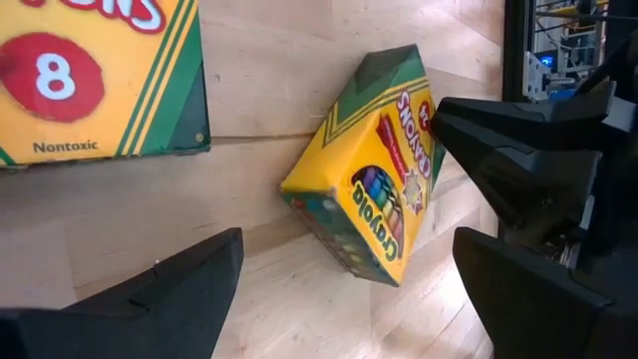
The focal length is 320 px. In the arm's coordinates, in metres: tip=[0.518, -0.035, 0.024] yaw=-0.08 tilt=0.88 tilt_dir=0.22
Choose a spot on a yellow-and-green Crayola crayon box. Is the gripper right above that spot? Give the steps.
Yellow-and-green Crayola crayon box: at (357, 184)
Where the gripper would land: (278, 221)
Error right in the image ≈ 0.013 m
Error up in the image ≈ 0.017 m
Image right, in the arm's axes = (cos(yaw), sin(yaw)) = (cos(-0.08), sin(-0.08)) = (0.997, -0.080)
Image up, in the arm's axes = (-sin(yaw), cos(yaw)) = (0.080, 0.997)
Move = error right · image right + error up · image up = 0.013 · (0.997, -0.080) + 0.017 · (0.080, 0.997) = (0.014, 0.016) m
Goal = tip + move = (0.518, -0.035) + (0.014, 0.016) = (0.532, -0.019) m
Length of the move = √(0.014² + 0.016²) = 0.021 m
Lined up (within 0.02 m)? 0.021 ≥ 0.02, so no
